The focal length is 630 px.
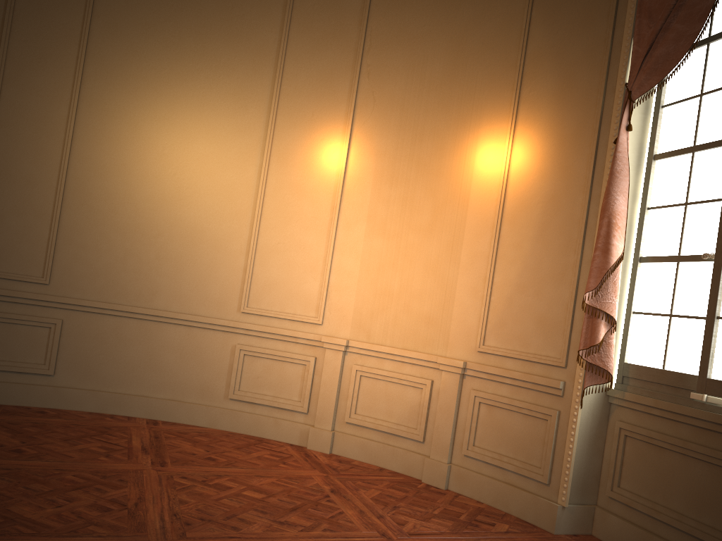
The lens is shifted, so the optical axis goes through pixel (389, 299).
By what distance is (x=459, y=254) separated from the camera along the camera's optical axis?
4465 mm

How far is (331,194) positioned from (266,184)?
57cm

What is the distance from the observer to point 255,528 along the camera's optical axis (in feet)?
10.1

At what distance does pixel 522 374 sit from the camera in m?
3.97

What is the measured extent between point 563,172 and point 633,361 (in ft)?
4.11

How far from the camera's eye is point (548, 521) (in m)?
3.69

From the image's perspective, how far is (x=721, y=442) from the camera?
309 cm

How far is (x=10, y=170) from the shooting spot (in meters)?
4.82

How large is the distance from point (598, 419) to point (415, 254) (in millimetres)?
1752

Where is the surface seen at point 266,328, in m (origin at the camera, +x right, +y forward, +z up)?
(-0.99, 5.03, -0.24)

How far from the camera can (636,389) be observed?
3602 mm

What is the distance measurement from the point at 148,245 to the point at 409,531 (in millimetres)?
3214

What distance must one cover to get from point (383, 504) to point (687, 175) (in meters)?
2.59

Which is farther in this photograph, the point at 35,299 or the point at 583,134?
the point at 35,299

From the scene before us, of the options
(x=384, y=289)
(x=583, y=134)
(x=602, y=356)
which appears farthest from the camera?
(x=384, y=289)

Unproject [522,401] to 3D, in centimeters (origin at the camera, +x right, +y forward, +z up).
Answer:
(84, 397, -65)

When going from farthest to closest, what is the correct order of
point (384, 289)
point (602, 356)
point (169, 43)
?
point (169, 43)
point (384, 289)
point (602, 356)

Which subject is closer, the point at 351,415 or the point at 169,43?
the point at 351,415

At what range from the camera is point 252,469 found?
4.08 m

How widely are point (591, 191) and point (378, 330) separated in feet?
6.10

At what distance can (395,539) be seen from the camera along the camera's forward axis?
3.19 meters

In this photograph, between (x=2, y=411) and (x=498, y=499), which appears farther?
(x=2, y=411)

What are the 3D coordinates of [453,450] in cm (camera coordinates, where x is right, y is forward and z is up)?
(44, 433, -105)
